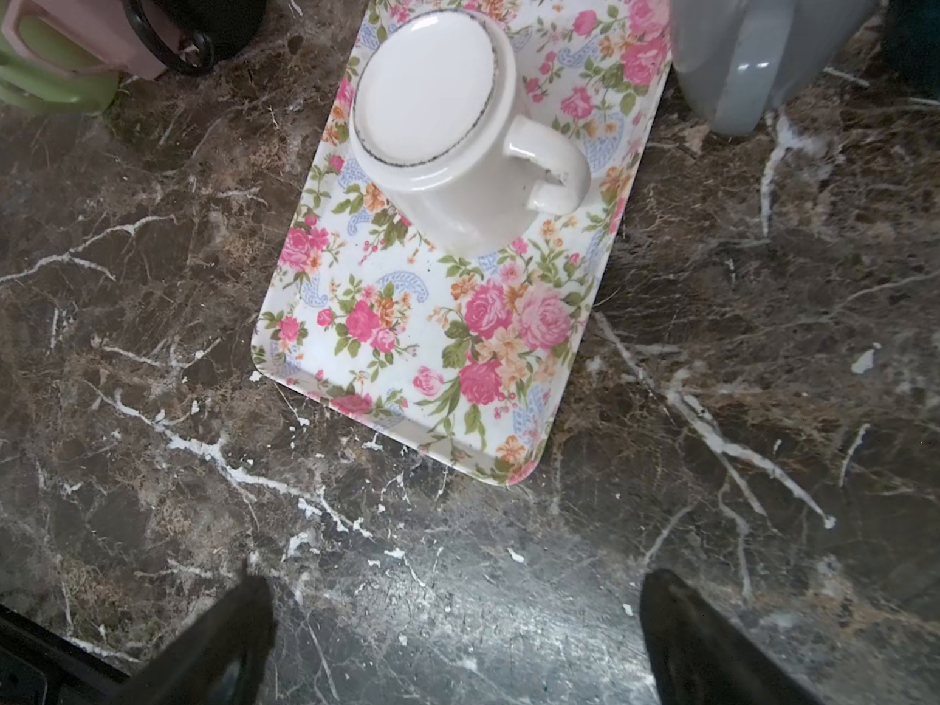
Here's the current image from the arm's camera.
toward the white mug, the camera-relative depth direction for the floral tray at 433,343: closer
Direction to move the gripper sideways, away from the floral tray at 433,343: right.
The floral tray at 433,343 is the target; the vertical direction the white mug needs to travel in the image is down.
